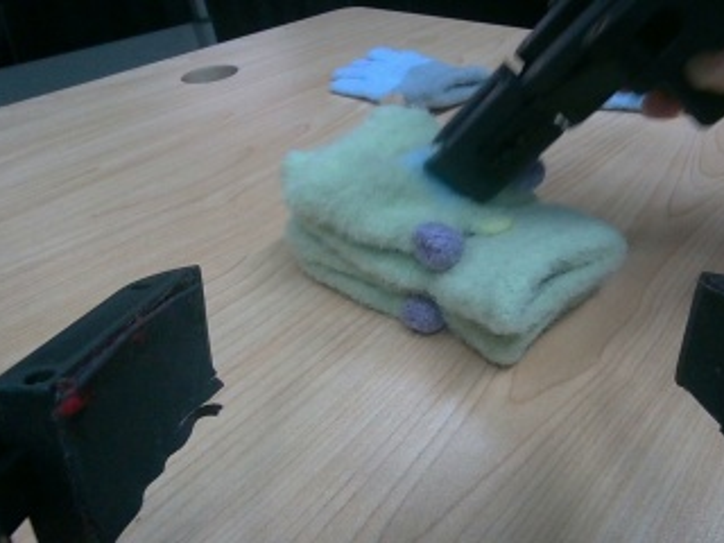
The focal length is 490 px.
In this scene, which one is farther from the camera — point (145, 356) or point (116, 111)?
point (116, 111)

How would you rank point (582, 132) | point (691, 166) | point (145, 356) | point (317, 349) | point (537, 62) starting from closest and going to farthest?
1. point (145, 356)
2. point (537, 62)
3. point (317, 349)
4. point (691, 166)
5. point (582, 132)

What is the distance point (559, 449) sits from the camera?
134 mm

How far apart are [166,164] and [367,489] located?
246 mm

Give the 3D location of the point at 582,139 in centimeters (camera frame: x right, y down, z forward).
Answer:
(12.8, -7.7, 27.6)

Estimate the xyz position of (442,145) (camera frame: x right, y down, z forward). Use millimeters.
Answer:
(27, -42, 162)

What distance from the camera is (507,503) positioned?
0.125 meters

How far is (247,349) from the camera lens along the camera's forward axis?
0.582 feet

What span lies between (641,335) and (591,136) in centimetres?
15.7

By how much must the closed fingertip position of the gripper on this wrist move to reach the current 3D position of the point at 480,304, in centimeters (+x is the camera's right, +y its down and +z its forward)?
(1.7, 0.2, 3.2)

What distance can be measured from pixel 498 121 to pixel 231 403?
120mm

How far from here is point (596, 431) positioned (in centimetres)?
13.7

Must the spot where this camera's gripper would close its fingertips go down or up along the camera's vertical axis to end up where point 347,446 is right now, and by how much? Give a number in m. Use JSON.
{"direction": "down", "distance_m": 0.043}

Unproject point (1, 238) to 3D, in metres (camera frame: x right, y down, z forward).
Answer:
(-0.179, -0.016, 0.257)

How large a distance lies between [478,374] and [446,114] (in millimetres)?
212

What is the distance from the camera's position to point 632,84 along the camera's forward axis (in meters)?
0.123

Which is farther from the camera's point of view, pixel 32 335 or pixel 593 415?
pixel 32 335

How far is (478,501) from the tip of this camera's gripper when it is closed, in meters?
0.056

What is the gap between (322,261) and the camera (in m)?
0.191

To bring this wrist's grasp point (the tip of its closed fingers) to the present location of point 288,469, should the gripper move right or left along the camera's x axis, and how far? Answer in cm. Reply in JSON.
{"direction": "left", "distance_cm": 3.9}

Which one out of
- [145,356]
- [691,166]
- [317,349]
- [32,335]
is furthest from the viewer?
[691,166]

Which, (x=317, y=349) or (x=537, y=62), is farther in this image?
(x=317, y=349)

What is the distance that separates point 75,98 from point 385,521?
44.0 cm

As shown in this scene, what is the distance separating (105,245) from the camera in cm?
24.2

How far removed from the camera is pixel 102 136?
1.160 ft

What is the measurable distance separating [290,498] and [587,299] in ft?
0.402

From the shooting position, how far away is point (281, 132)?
0.326m
